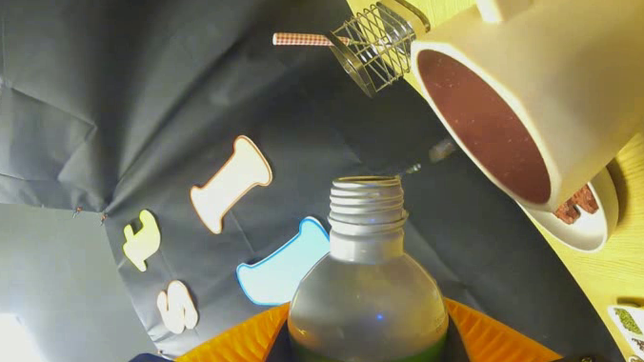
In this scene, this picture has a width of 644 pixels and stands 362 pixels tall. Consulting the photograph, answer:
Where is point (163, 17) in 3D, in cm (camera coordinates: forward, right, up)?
(64.1, -44.2, 48.3)

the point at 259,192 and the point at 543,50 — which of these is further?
the point at 259,192

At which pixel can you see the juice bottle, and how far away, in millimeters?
(367,355), 88 millimeters

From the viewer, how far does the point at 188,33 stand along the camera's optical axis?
70.5 centimetres

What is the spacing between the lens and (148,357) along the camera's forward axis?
0.248 ft

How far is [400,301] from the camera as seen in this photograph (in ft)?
0.310

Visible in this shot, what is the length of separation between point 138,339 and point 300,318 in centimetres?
128.6

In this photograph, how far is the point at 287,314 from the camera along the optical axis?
12.5 cm

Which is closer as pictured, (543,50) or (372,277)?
(543,50)

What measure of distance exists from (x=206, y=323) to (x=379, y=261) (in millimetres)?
844

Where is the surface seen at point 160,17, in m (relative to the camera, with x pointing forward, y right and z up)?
(0.639, -0.451, 0.484)

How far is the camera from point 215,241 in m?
0.765

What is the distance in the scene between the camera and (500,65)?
5.3 centimetres

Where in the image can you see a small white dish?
(589, 218)

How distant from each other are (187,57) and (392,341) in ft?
2.984

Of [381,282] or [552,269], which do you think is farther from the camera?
[552,269]

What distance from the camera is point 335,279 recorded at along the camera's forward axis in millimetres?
103

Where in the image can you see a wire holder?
(379, 46)

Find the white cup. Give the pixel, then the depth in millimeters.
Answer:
(560, 80), 48 millimeters

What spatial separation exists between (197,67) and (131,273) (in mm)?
845

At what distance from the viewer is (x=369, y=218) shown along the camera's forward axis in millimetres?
100
